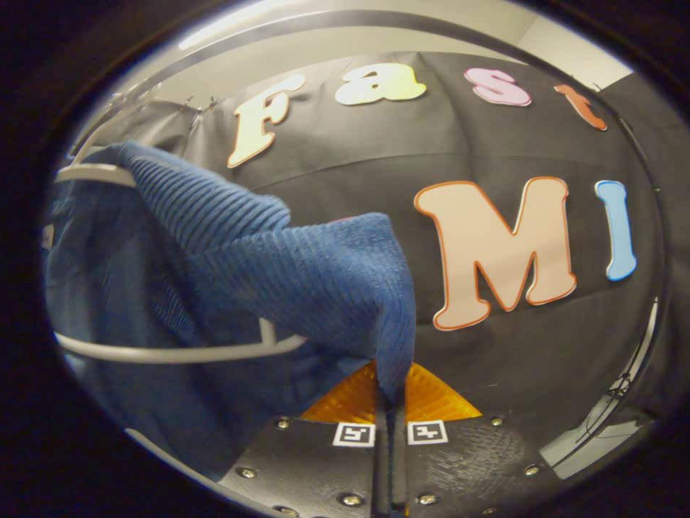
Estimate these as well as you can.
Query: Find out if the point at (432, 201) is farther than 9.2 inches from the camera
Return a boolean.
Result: True
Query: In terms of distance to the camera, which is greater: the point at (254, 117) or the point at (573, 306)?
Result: The point at (254, 117)
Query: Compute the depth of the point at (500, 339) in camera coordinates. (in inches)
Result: About 13.6 inches
